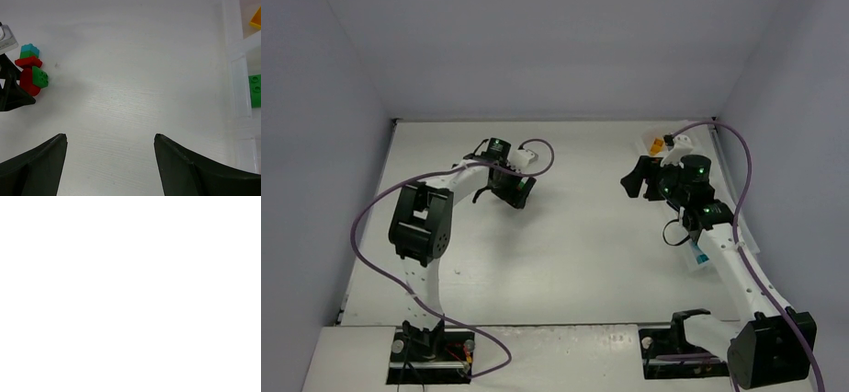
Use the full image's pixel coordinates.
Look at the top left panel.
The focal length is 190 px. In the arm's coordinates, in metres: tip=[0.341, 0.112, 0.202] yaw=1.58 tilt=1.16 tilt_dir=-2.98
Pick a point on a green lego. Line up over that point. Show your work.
Green lego: pixel (257, 91)
Spot straight below the gripper: (149, 152)
Error right in the picture: about 0.167 m
Error up in the picture: about 0.080 m
Picture right, in the arm's axes = (cos(yaw), sin(yaw)) = (cos(1.58), sin(1.58)) = (-0.009, 1.000)
Picture up, in the arm's axes = (-sin(yaw), cos(yaw)) = (-1.000, -0.009)
Move = error right * picture right + error up * picture up = 0.167 * (-0.009, 1.000) + 0.080 * (-1.000, -0.009) = (-0.082, 0.166) m
New position = tip + move = (0.341, 0.112) + (-0.082, 0.166) = (0.259, 0.278) m
Distance to move = sqrt((-0.082)^2 + 0.166^2) = 0.185 m
Lined up to begin with (within 0.02 m)? 0.185 >= 0.02, so no
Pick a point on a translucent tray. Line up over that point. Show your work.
Translucent tray: pixel (243, 93)
Spot straight below the gripper: (149, 152)
Error right in the picture: about 0.146 m
Error up in the picture: about 0.076 m
Picture right, in the arm's axes = (cos(yaw), sin(yaw)) = (cos(1.58), sin(1.58)) = (-0.009, 1.000)
Picture up, in the arm's axes = (-sin(yaw), cos(yaw)) = (-1.000, -0.009)
Move = error right * picture right + error up * picture up = 0.146 * (-0.009, 1.000) + 0.076 * (-1.000, -0.009) = (-0.077, 0.145) m
New position = tip + move = (0.341, 0.112) + (-0.077, 0.145) = (0.264, 0.257) m
Distance to move = sqrt((-0.077)^2 + 0.145^2) = 0.164 m
Lined up to begin with (within 0.02 m)? 0.164 >= 0.02, so no
